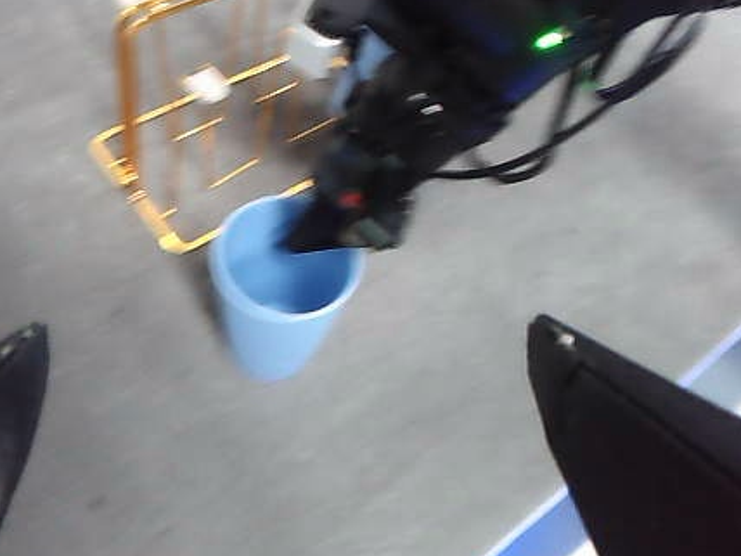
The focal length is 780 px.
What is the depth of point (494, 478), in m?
0.48
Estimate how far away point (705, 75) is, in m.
0.74
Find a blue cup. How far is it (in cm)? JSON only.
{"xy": [264, 281], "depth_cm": 50.5}
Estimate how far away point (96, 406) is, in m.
0.49
